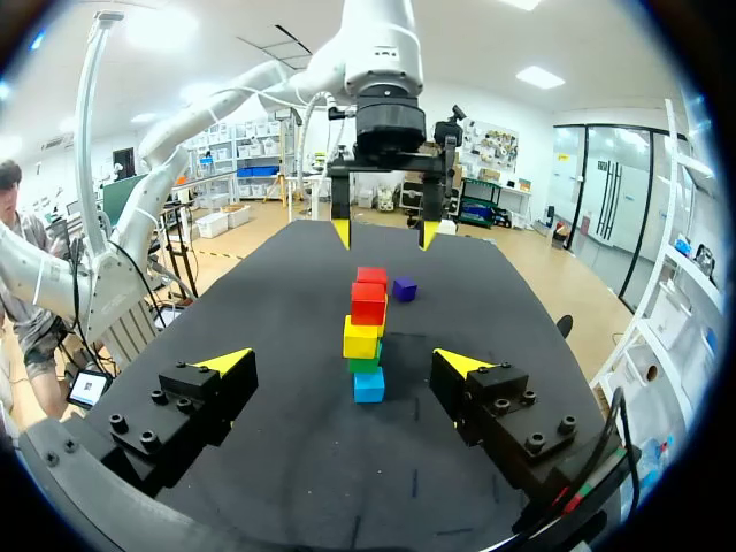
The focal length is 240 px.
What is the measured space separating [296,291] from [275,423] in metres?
0.253

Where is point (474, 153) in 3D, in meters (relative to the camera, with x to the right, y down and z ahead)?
(2.359, -2.206, 3.897)

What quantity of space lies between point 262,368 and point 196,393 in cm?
23.3

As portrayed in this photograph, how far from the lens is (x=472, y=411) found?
64 mm

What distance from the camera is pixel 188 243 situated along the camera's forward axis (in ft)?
8.588

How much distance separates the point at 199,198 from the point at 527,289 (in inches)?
181.40

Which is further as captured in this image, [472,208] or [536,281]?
[472,208]

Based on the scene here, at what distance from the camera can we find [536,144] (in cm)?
347.9

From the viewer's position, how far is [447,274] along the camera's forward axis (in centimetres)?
50.7

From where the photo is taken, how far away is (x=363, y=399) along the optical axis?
0.759 ft

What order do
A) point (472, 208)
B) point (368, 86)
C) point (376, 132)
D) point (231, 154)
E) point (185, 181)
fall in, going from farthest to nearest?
1. point (231, 154)
2. point (472, 208)
3. point (185, 181)
4. point (368, 86)
5. point (376, 132)

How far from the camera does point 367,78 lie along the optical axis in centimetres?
20.6

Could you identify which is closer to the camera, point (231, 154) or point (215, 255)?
point (215, 255)

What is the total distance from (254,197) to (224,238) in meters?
2.014

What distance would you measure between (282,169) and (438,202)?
4.404 metres

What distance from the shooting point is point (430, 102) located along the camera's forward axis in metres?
3.616

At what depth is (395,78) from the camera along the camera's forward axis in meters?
0.202

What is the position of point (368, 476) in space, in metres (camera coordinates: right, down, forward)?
(0.015, 0.188, 0.158)

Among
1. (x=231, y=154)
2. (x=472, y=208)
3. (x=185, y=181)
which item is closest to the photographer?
(x=185, y=181)

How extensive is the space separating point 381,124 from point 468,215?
13.711 feet

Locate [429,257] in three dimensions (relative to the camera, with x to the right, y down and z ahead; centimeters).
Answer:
(19.1, -2.6, 58.1)

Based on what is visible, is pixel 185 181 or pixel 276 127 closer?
pixel 185 181

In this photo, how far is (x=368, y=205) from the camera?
4.238 metres
